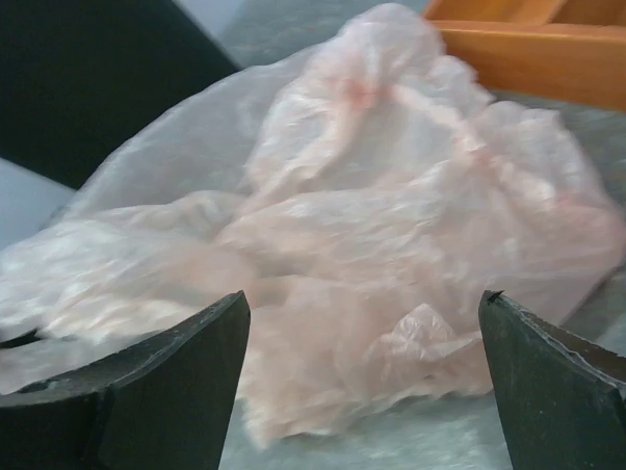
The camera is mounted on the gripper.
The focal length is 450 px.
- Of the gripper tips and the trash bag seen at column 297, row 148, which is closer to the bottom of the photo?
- the gripper tips
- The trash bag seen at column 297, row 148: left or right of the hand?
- left
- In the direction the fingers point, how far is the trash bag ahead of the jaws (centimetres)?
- 12.5 centimetres
